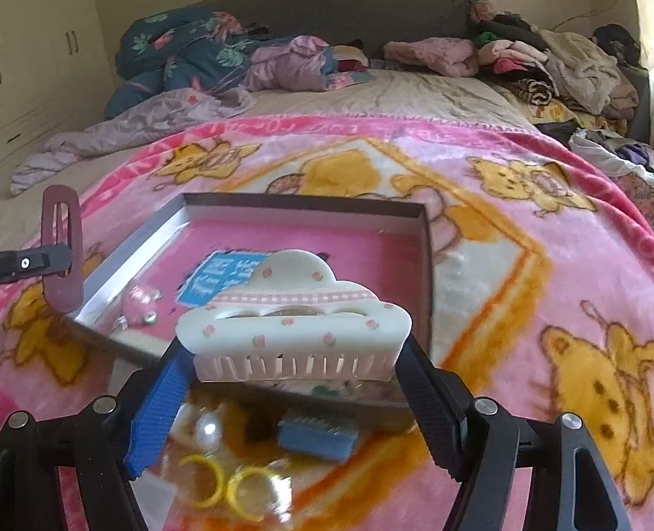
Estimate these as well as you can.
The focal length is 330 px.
I want to know how far the pink cartoon-bear blanket @ x=565, y=311 is from the camera.
24.3 cm
How far is the small pink trinket @ x=141, y=303 located from the pink cartoon-bear blanket @ x=565, y=311?
38.1 cm
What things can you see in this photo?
I can see a white hair clip held in a black gripper, an open box with a pink inside, yellow rings, a small blue item, a bear-patterned blanket and piles of clothes and bedding.
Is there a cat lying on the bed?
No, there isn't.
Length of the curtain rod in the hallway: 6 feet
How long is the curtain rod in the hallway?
The curtain rod in the hallway is 6 feet long.
Quick one: depth of the point at x=465, y=55?
129.1 cm
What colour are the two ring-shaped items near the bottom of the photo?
The two ring-shaped items are yellow.
Determine whether the pearl-like bead @ x=210, y=429 or the small pink trinket @ x=141, y=303 is closer to the camera.
the pearl-like bead
